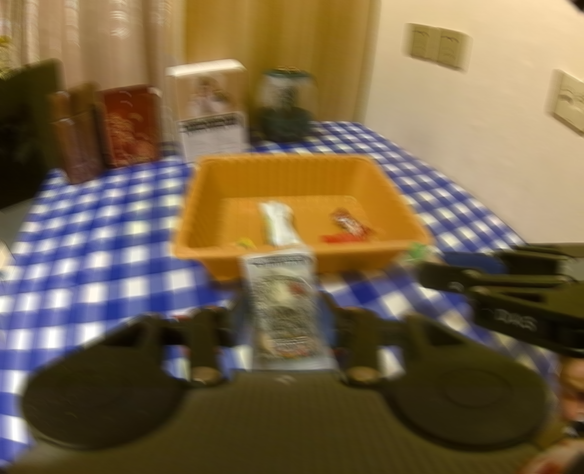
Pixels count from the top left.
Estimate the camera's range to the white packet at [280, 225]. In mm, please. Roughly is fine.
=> Around 336 millimeters.
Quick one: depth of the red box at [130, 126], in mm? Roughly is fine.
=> It's 434 millimeters away.
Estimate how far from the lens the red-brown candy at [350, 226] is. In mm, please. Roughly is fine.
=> The depth is 364 millimeters.
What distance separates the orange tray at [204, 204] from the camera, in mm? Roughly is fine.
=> Approximately 335 millimeters.
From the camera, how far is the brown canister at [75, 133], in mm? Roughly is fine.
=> Roughly 373 millimeters from the viewpoint.
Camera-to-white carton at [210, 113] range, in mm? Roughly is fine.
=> About 461 millimeters from the camera.
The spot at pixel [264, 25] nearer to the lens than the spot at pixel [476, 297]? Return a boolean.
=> False
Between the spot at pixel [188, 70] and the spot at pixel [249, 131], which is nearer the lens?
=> The spot at pixel [188, 70] is nearer.
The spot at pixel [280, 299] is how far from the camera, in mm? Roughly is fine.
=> Looks like 146 millimeters.
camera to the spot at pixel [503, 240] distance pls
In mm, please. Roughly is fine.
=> 376 millimeters, roughly.
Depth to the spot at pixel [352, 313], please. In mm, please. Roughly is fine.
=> Estimated at 97 millimeters.
